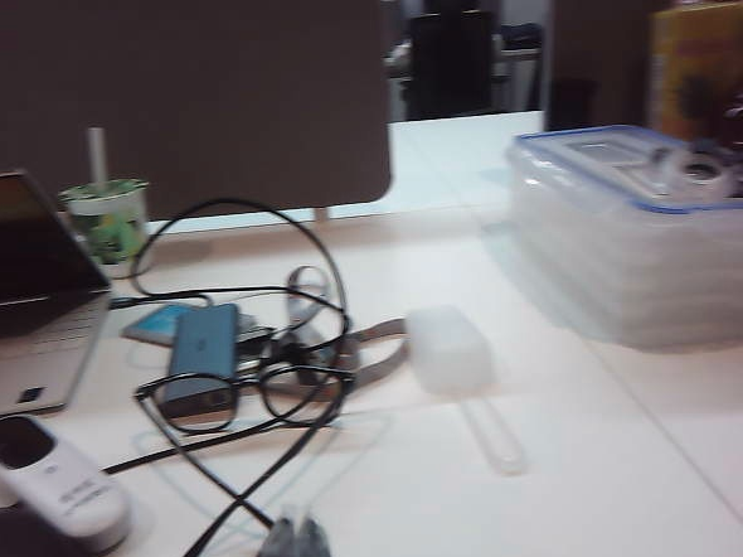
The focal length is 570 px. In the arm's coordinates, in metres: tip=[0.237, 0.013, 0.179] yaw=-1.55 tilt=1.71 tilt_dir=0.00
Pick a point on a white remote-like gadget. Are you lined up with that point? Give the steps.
White remote-like gadget: pixel (51, 471)
Where the gripper would land if it went straight down: below the image
Error right in the image: about -0.179 m
Error up in the image: about 0.184 m
Image right, in the arm's axes = (cos(yaw), sin(yaw)) = (cos(-1.55), sin(-1.55)) = (0.021, -1.000)
Image up, in the arm's axes = (-sin(yaw), cos(yaw)) = (1.000, 0.021)
Move = error right * image right + error up * image up = -0.179 * (0.021, -1.000) + 0.184 * (1.000, 0.021) = (0.180, 0.183) m
Goal = tip + move = (0.237, 0.013) + (0.180, 0.183) = (0.417, 0.196) m
Distance to move = sqrt(0.180^2 + 0.183^2) = 0.257 m
Lined up (within 0.02 m)? 0.257 >= 0.02, so no
